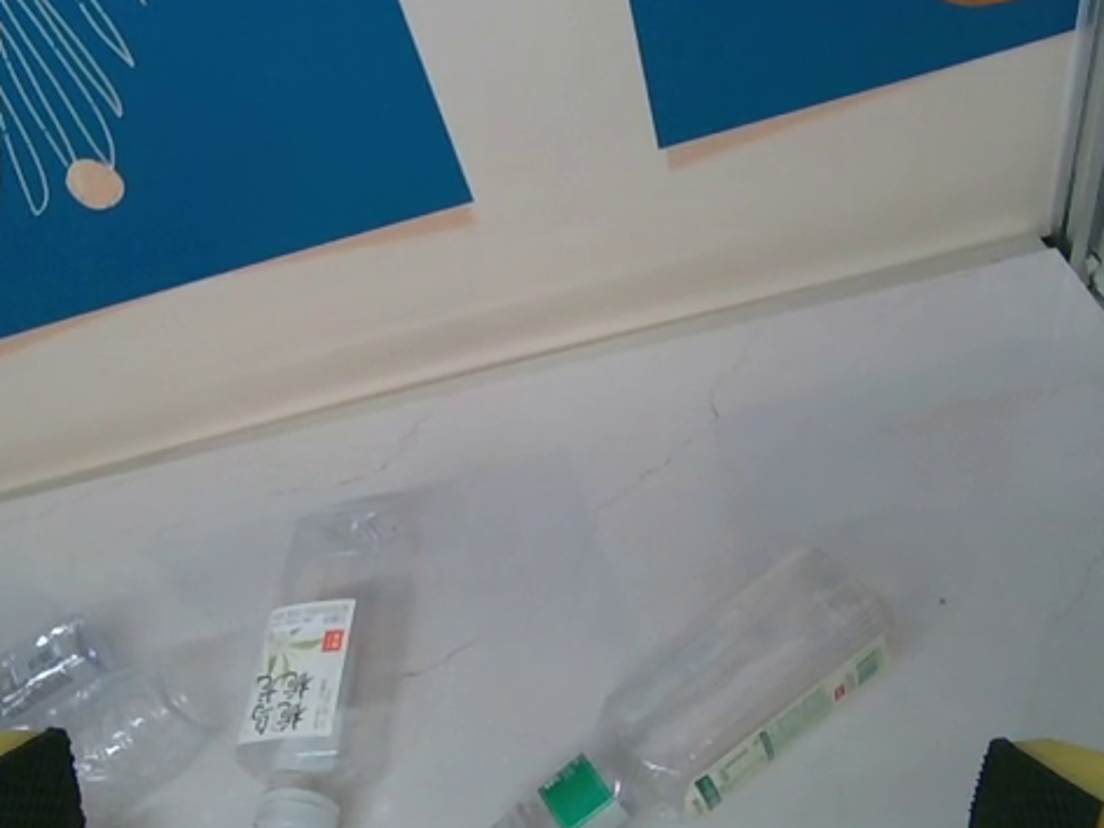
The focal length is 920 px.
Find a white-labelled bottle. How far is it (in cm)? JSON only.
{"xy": [784, 651], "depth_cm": 40.8}
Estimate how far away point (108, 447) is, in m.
0.756
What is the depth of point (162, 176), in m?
0.583
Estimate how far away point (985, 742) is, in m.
0.416
